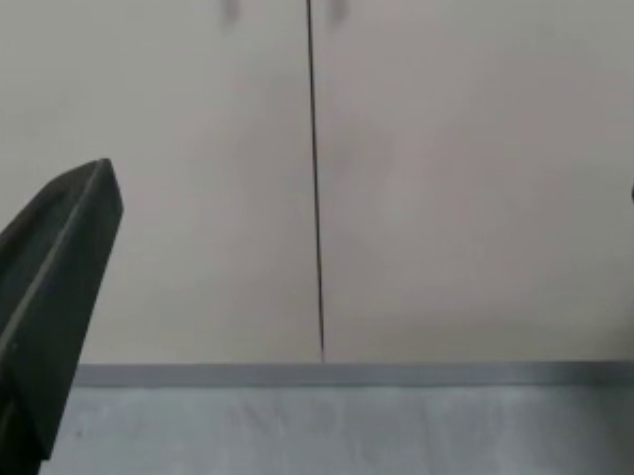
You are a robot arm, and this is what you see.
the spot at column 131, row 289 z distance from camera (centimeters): 66.7
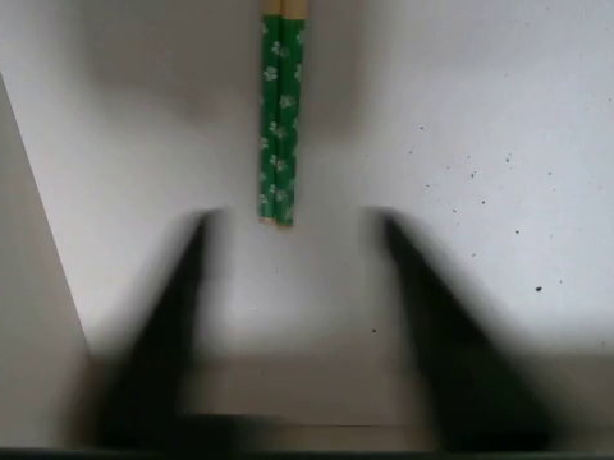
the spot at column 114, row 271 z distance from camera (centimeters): 17.3
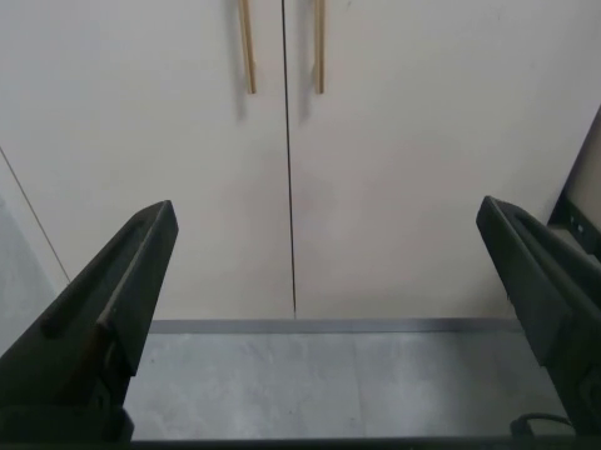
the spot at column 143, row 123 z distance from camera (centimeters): 49.2
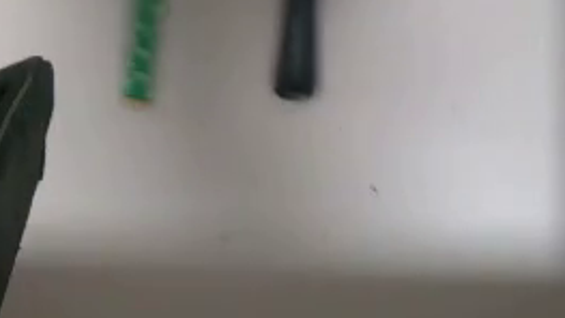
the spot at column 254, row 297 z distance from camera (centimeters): 33.8
